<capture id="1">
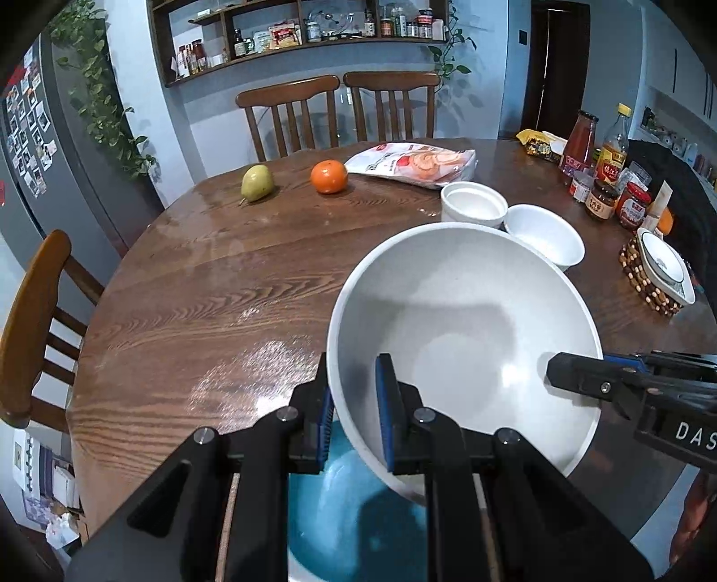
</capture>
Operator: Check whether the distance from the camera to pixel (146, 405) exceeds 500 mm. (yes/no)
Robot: No.
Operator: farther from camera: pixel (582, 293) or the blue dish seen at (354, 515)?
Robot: pixel (582, 293)
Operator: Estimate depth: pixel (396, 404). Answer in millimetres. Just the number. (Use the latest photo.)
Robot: 85
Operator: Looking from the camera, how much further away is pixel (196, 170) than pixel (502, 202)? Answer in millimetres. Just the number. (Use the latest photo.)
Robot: 850
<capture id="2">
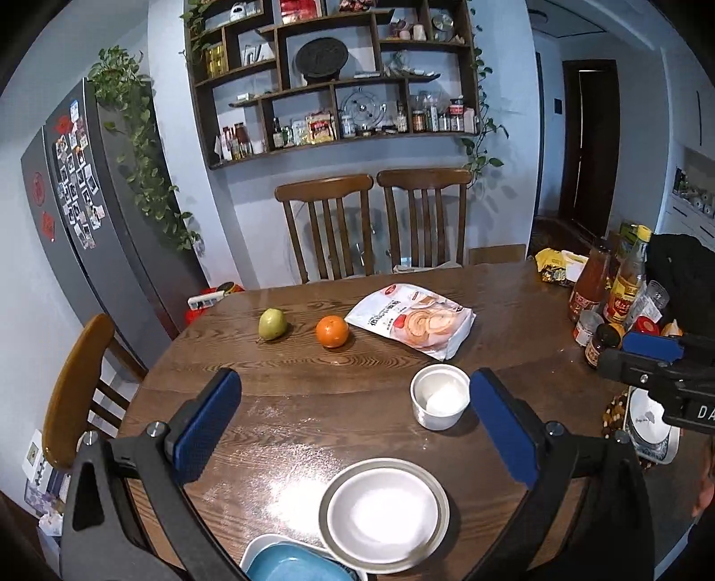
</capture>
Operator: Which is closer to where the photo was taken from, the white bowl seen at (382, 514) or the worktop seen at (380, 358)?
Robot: white bowl
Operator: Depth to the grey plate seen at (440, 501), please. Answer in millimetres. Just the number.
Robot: 221
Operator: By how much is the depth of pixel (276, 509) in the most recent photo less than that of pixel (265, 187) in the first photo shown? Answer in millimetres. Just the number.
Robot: 156
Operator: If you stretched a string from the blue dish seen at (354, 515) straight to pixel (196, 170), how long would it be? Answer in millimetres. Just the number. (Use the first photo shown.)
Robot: 1529
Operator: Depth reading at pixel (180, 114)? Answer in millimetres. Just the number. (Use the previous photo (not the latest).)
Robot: 905
